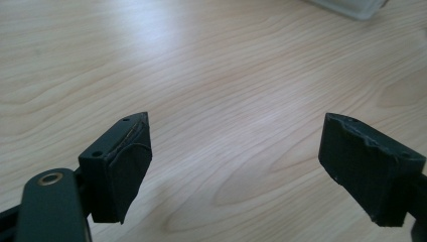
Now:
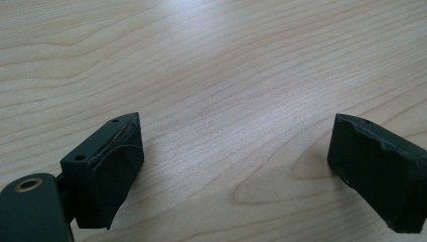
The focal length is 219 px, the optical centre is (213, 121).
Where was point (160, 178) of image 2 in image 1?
hidden
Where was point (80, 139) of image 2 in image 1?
hidden
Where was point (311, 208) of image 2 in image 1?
[229, 228]
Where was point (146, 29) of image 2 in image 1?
[94, 86]
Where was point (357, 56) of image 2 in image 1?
[267, 100]
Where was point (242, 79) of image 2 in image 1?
[175, 125]
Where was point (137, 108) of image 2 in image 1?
hidden
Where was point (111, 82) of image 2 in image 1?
[60, 135]
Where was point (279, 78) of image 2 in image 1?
[206, 122]
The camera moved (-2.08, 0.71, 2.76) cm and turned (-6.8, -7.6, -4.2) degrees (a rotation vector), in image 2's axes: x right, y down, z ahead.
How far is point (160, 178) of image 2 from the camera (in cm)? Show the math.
In image 1: hidden, so can't triangulate
Estimated depth: about 9.7 cm
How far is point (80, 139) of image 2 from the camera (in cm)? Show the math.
In image 1: hidden, so can't triangulate
Estimated depth: about 10.4 cm
